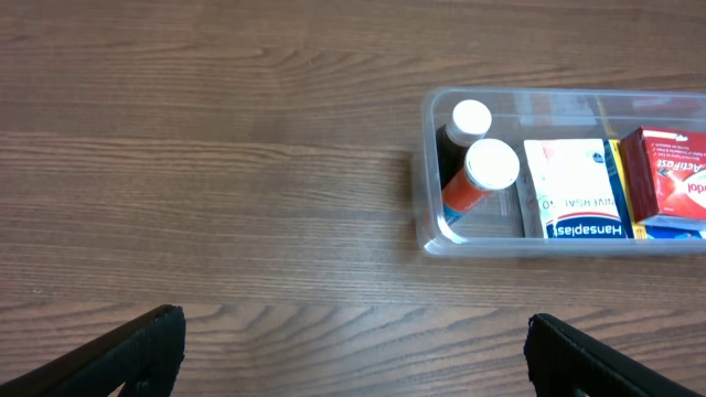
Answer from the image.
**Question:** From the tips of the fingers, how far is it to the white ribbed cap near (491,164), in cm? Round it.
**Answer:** 16 centimeters.

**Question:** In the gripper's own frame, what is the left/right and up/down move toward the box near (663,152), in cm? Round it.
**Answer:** Right: 28 centimeters, down: 3 centimeters.

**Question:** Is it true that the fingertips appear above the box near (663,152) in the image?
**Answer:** No.

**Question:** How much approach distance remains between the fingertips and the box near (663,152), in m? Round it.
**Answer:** 0.24 meters.

